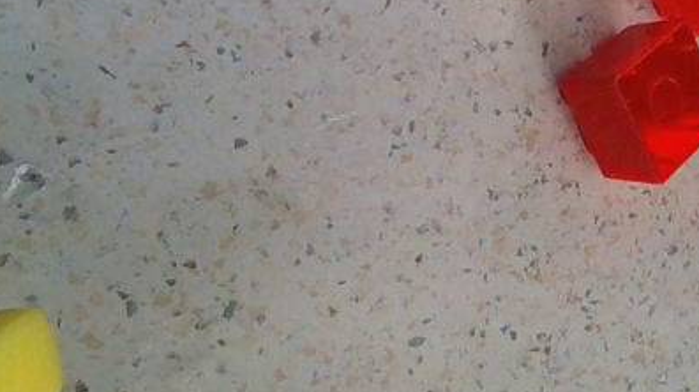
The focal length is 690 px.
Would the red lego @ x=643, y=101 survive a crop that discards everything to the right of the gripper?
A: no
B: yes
A
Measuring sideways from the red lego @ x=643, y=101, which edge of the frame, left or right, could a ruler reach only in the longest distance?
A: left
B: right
A
